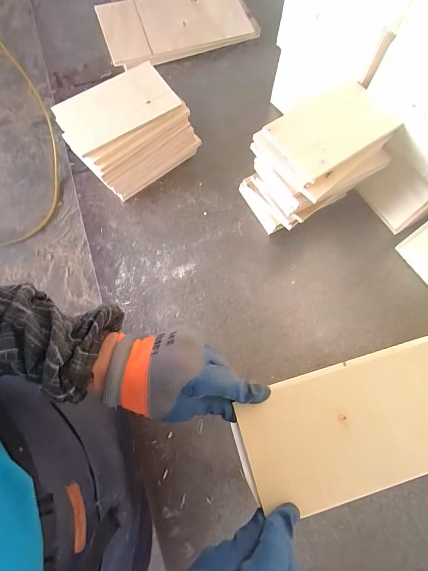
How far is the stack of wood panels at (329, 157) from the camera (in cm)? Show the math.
Opposite edges: (245, 202), (391, 112)
True size ≈ 30.0 cm
Size in pixels = √((391 − 245)² + (202 − 112)²) = 172 px
Focal length ≈ 320 px
Depth = focal length × true size ÷ size in pixels = 320 × 30.0 ÷ 172 = 55.8 cm
